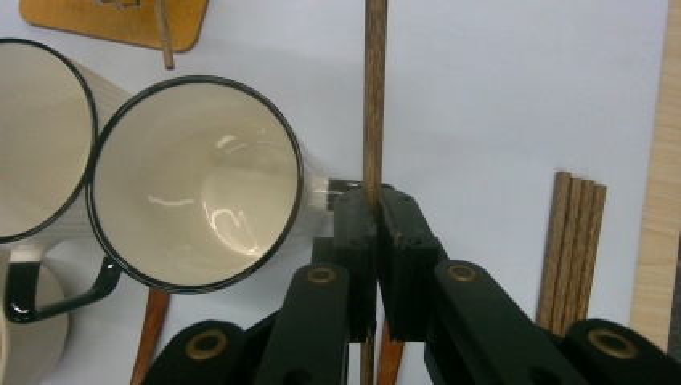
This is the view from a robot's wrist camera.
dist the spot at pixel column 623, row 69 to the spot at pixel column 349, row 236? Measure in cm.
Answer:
approx 24.0 cm
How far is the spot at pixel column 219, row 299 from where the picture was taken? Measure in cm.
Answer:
Estimated at 22.9 cm.
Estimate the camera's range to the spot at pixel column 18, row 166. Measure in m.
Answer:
The depth is 0.189 m.
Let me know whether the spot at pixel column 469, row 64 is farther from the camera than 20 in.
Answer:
no
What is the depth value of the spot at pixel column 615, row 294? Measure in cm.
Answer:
About 21.0 cm from the camera.
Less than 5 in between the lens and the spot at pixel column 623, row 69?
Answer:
no
